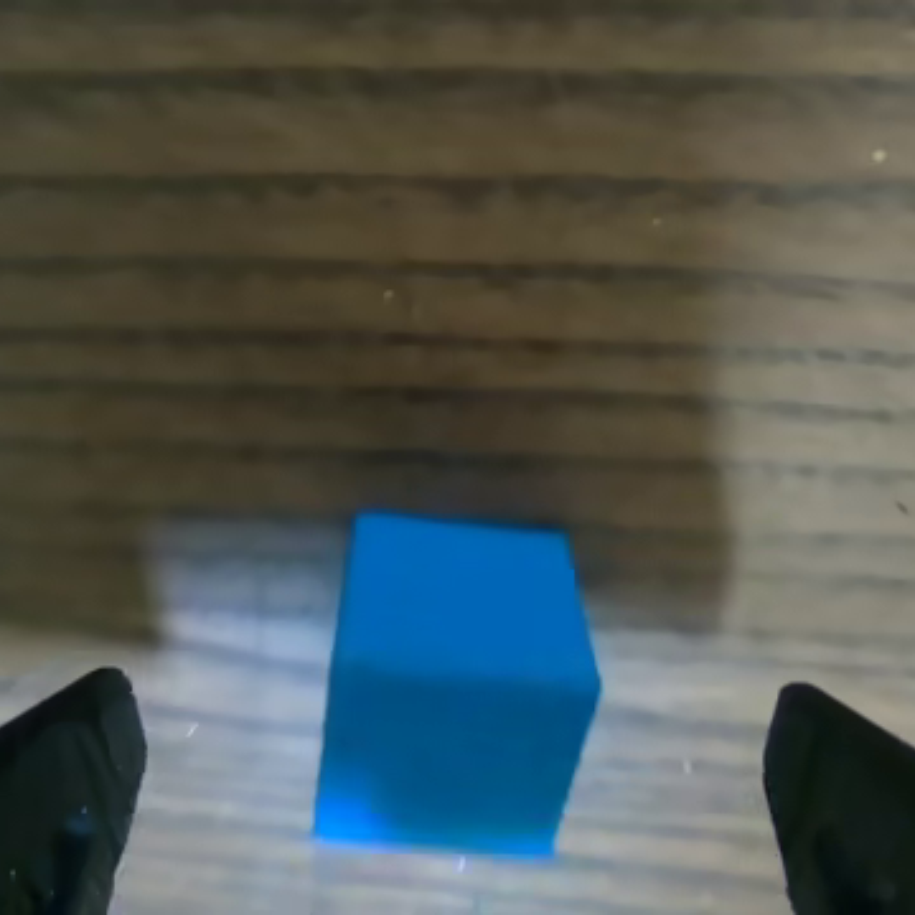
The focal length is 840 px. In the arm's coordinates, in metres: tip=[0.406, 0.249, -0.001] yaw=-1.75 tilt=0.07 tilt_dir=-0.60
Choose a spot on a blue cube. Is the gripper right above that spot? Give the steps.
Blue cube: pixel (458, 684)
Going straight down, the gripper lands at: (451, 721)
Error right in the image ≈ 0.000 m
Error up in the image ≈ 0.016 m
Image right, in the arm's axes = (cos(yaw), sin(yaw)) = (cos(-1.75), sin(-1.75)) = (-0.178, -0.984)
Image up, in the arm's axes = (-sin(yaw), cos(yaw)) = (0.984, -0.178)
Move = error right · image right + error up · image up = 0.000 · (-0.178, -0.984) + 0.016 · (0.984, -0.178) = (0.016, -0.003) m
Target = tip + move = (0.406, 0.249) + (0.016, -0.003) = (0.422, 0.246) m
Distance to move = √(0.016² + (-0.003)²) = 0.016 m
Lined up (within 0.02 m)? 0.016 < 0.02, so yes
